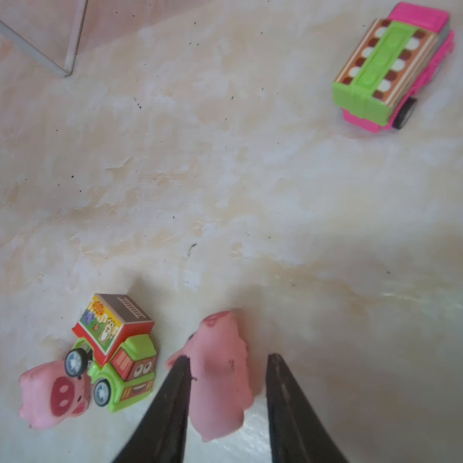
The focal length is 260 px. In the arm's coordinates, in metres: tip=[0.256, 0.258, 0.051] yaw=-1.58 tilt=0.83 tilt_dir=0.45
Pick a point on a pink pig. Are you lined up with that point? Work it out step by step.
Pink pig: pixel (214, 349)
Spot straight below the gripper: (259, 347)
Error right in the picture ≈ -0.012 m
Error up in the picture ≈ 0.002 m
Picture right, in the arm's axes = (cos(yaw), sin(yaw)) = (cos(-1.58), sin(-1.58)) = (-0.009, -1.000)
Picture up, in the arm's axes = (-sin(yaw), cos(yaw)) = (1.000, -0.009)
Move = error right * picture right + error up * picture up = -0.012 * (-0.009, -1.000) + 0.002 * (1.000, -0.009) = (0.002, 0.012) m
Goal = tip + move = (0.256, 0.258) + (0.002, 0.012) = (0.258, 0.270) m
Length of the move = sqrt(0.002^2 + 0.012^2) = 0.012 m
Lined up (within 0.02 m)? 0.012 < 0.02, so yes
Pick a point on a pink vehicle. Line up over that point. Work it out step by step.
Pink vehicle: pixel (392, 65)
Spot straight below the gripper: (259, 347)
Error right in the picture ≈ 0.068 m
Error up in the picture ≈ 0.101 m
Picture right, in the arm's axes = (cos(yaw), sin(yaw)) = (cos(-1.58), sin(-1.58)) = (-0.009, -1.000)
Picture up, in the arm's axes = (-sin(yaw), cos(yaw)) = (1.000, -0.009)
Move = error right * picture right + error up * picture up = 0.068 * (-0.009, -1.000) + 0.101 * (1.000, -0.009) = (0.100, -0.069) m
Goal = tip + move = (0.256, 0.258) + (0.100, -0.069) = (0.356, 0.189) m
Length of the move = sqrt(0.100^2 + (-0.069)^2) = 0.121 m
Already lined up (within 0.02 m)? 0.121 >= 0.02, so no
